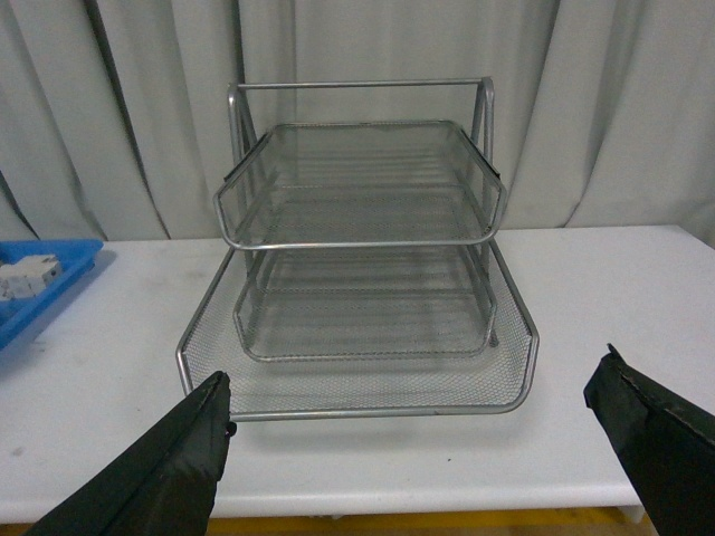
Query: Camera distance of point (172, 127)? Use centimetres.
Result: 64.1 cm
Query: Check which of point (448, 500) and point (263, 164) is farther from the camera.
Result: point (263, 164)
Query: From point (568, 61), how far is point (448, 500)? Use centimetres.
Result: 56.5 cm
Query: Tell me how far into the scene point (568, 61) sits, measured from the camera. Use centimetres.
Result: 59.3 cm
